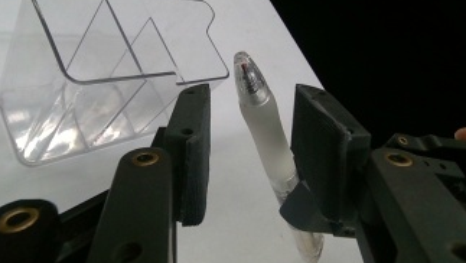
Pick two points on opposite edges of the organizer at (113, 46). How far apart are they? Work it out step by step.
Physical size ≈ 14.8 cm
Edges: (0, 81), (209, 24)
Apparent size = √((209 - 0)² + (81 - 24)²) = 217 px
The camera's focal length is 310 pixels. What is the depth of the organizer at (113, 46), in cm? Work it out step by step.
Distance = focal length × physical size / apparent size = 310 × 14.8 / 217 = 21.1 cm
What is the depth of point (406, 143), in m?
0.16
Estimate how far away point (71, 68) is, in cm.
23.7
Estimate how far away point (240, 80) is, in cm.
9.3
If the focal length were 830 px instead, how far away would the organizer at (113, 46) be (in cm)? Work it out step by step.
Distance = focal length × physical size / apparent size = 830 × 14.8 / 217 = 56.6 cm
